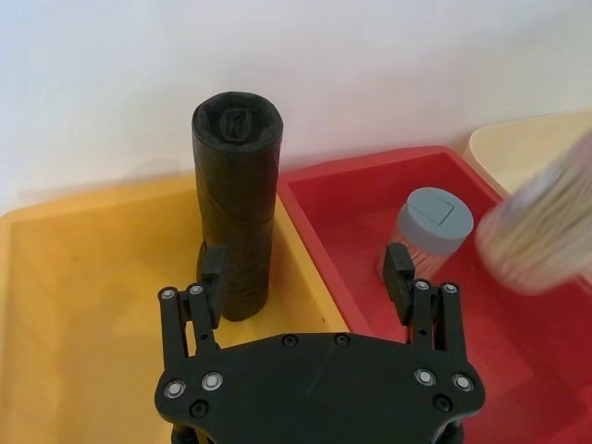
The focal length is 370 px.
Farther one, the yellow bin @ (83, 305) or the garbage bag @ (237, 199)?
The farther one is the yellow bin.

